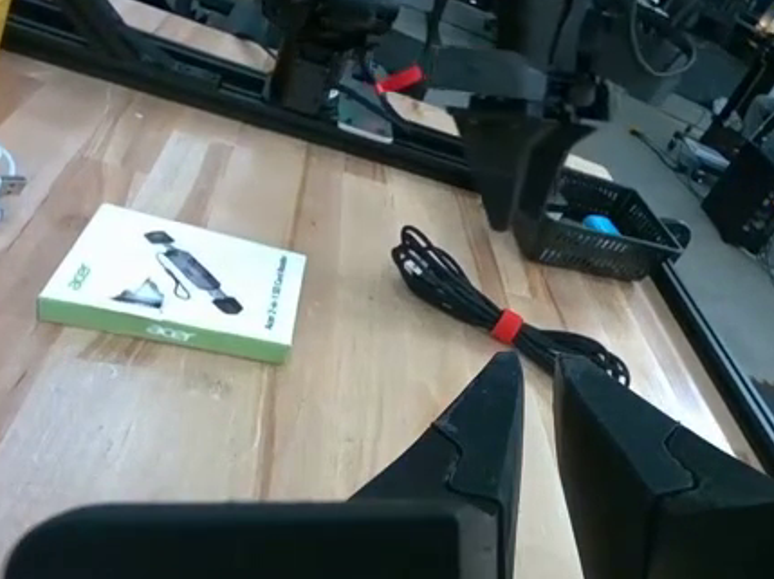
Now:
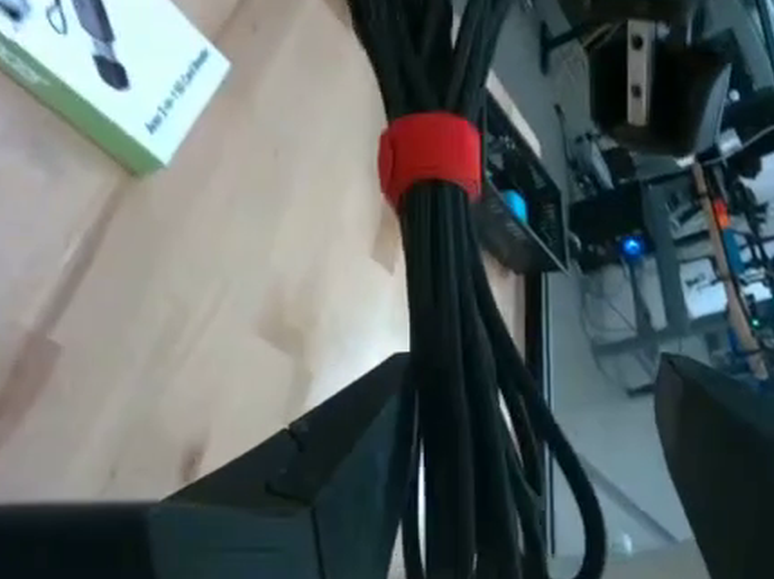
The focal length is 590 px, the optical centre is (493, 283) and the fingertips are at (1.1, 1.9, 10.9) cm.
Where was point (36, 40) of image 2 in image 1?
[176, 312]
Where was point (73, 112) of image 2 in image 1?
[216, 344]
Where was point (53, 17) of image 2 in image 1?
[178, 292]
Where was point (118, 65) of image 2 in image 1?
[229, 299]
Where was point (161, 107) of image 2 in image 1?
[270, 309]
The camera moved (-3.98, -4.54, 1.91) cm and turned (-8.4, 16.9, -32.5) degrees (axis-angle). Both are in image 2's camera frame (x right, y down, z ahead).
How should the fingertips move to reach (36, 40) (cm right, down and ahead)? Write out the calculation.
Match in image 1: (176, 312)
Lens distortion: small
Without the rotation = (176, 312) rotated by (8.4, -16.9, 32.5) degrees = (-30, -55)
Parallax in y = -55 - 40 = -95 px
Pixels from centre = -55 - 283 = -338 px
Depth = (focal length · move down - pixels from centre · move ahead) / parallax = (590 · (-4.54) - (-338) · 1.91) / (-95) = (-2678.6 - (-645.58)) / (-95) = -2033.02 / (-95) = 21.4 cm
Right of the camera ≈ -16.8 cm
Down from the camera ≈ -8.9 cm
Offset = (right, down, depth) - fingertips = (-16.8, -8.9, 21.4) - (1.1, 1.9, 10.9) = (-17.9, -10.8, 10.5) cm
If I closed now, would that point be between the fingertips? no
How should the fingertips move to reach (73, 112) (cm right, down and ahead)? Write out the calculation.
Match in image 1: (216, 344)
Lens distortion: small
Without the rotation = (216, 344) rotated by (8.4, -16.9, 32.5) degrees = (4, 13)
Parallax in y = 13 - 112 = -99 px
Pixels from centre = 13 - 283 = -270 px
Depth = (focal length · move down - pixels from centre · move ahead) / parallax = (590 · (-4.54) - (-270) · 1.91) / (-99) = (-2678.6 - (-515.7)) / (-99) = -2162.9 / (-99) = 21.8 cm
Right of the camera ≈ -15.8 cm
Down from the camera ≈ -6.4 cm
Offset = (right, down, depth) - fingertips = (-15.8, -6.4, 21.8) - (1.1, 1.9, 10.9) = (-16.9, -8.3, 10.9) cm
If I closed now, would that point be between the fingertips? no
